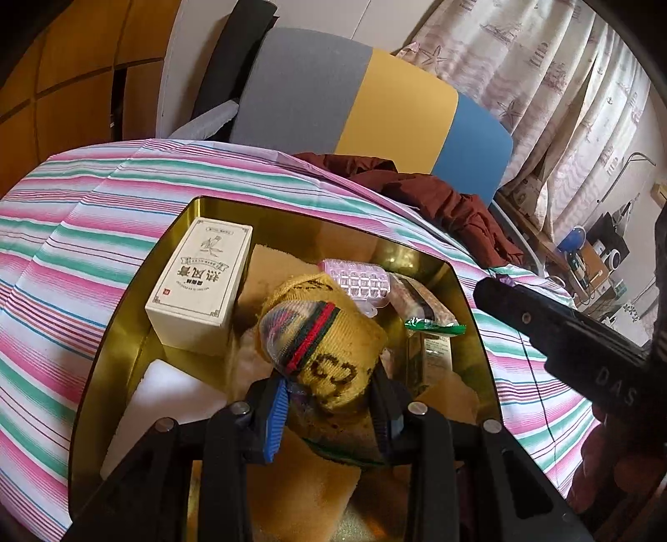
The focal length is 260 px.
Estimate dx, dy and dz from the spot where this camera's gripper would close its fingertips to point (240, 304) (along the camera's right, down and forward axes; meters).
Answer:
(-0.061, -0.025, 0.043)

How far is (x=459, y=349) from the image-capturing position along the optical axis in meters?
0.21

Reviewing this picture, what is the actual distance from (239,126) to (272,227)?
2.465 ft

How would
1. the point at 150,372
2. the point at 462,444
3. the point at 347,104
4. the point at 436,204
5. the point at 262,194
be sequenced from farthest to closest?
1. the point at 347,104
2. the point at 436,204
3. the point at 262,194
4. the point at 150,372
5. the point at 462,444

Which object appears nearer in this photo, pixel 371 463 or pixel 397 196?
pixel 371 463

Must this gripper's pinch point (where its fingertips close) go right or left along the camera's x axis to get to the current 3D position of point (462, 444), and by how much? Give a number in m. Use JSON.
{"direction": "right", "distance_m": 0.042}

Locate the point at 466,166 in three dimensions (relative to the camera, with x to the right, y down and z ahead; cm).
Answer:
(57.3, -51.4, 85.6)

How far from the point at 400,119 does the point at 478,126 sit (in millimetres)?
367

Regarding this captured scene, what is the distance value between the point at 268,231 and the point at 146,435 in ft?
0.68

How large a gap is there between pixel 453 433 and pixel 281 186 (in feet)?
1.18

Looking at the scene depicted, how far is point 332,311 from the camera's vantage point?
102 millimetres

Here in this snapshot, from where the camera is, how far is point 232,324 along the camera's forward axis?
0.17 m

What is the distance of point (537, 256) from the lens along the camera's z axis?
3.329ft

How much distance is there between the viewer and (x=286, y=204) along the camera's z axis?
323mm

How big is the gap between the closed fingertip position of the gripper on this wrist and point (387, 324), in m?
0.11

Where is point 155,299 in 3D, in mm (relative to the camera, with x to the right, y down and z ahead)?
(-105, 5, 131)

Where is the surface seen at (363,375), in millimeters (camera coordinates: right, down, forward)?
(13, 32, 92)

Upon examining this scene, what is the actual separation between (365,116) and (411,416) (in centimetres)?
92.8

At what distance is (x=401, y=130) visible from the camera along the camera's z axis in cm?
76.2

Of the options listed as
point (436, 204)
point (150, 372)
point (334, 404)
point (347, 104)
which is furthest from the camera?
point (347, 104)

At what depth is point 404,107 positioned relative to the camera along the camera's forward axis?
0.71 metres

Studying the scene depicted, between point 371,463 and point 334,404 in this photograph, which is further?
point 371,463

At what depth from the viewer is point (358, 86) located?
2.170 ft

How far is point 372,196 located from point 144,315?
366mm

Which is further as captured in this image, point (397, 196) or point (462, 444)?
point (397, 196)

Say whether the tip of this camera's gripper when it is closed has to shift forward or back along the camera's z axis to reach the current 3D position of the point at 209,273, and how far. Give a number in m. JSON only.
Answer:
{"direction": "forward", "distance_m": 0.025}

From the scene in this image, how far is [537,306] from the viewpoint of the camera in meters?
0.09
